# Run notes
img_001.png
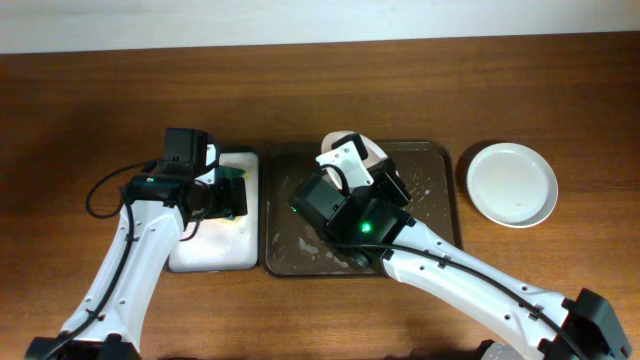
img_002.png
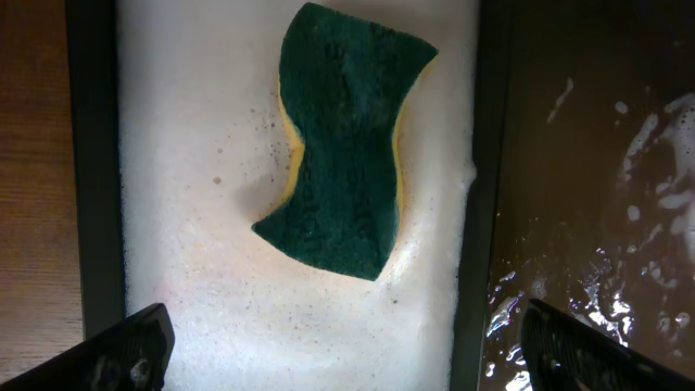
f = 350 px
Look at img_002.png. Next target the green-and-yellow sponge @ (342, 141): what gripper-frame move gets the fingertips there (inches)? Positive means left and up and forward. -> (0.1, 0.9, 3.5)
